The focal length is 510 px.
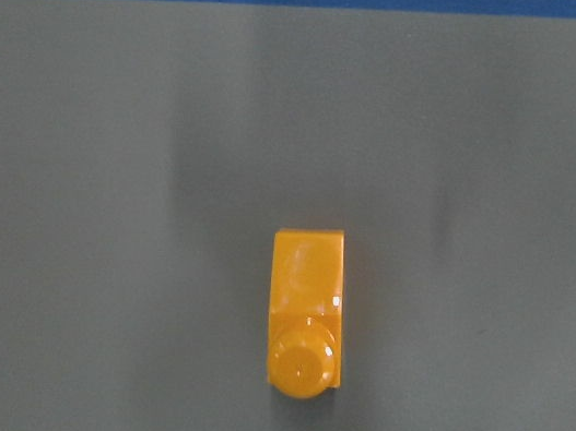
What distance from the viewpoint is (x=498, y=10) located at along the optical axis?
0.227 m

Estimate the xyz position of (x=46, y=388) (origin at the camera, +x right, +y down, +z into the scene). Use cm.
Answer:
(-12.5, 9.0, 26.6)

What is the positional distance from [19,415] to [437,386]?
21.6cm

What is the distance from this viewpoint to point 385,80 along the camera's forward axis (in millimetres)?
235

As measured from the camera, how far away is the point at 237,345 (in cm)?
25.3

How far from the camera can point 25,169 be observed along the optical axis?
25.8 centimetres

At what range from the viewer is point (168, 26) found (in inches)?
9.61

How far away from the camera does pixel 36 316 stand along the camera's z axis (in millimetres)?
263

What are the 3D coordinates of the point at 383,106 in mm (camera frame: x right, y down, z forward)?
(45, -51, 236)

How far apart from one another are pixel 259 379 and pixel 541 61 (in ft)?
0.664

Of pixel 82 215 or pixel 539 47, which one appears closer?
pixel 539 47

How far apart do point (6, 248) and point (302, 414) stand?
0.564ft

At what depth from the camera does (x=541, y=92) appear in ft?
0.747

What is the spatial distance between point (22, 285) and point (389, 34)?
220 millimetres

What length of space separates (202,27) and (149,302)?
0.137m

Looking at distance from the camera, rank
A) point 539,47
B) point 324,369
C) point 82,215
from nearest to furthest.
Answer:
point 324,369
point 539,47
point 82,215

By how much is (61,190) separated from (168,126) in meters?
0.064

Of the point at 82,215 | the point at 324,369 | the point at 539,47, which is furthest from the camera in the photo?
the point at 82,215

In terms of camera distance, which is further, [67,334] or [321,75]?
[67,334]

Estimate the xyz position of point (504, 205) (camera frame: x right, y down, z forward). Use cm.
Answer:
(10.2, -0.5, 23.4)

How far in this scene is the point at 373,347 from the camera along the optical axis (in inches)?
9.70

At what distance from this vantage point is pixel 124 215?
25.4 centimetres
